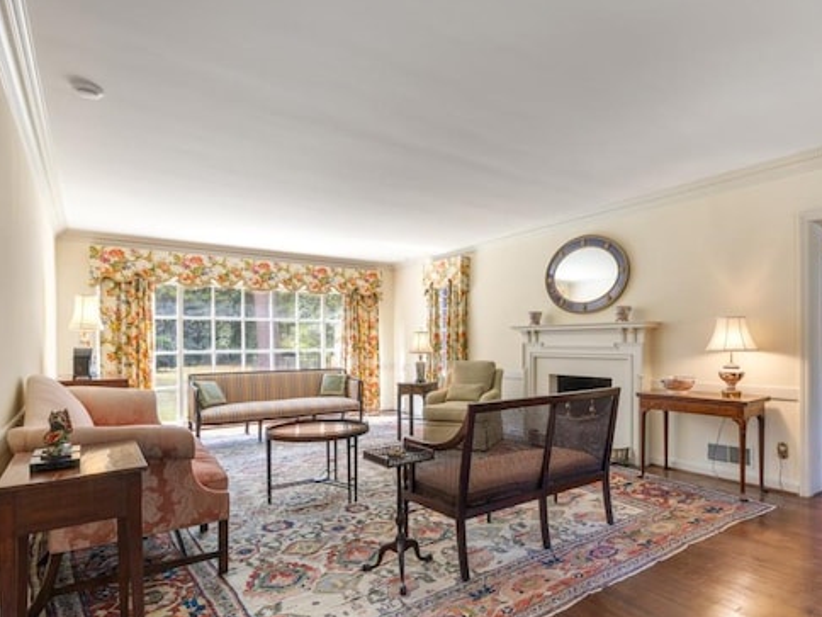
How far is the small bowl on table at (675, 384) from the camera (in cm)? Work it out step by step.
Opposite edges: (660, 382), (694, 384)
Physical size ≈ 27.8 cm
Apparent size = √((694 − 660)² + (384 − 382)²) = 34 px
Focal length ≈ 510 px
Depth = focal length × physical size ÷ apparent size = 510 × 27.8 ÷ 34 = 417.0 cm
